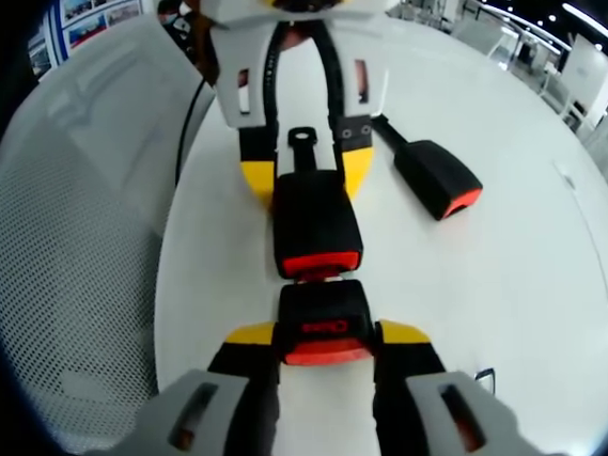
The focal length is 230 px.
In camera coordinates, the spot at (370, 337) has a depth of 103 mm.
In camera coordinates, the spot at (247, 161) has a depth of 134 mm.
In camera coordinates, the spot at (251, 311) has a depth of 136 mm.
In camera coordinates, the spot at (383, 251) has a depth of 152 mm.
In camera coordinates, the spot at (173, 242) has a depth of 161 mm.
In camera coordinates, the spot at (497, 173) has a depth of 188 mm.
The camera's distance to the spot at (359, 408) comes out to 101 mm.
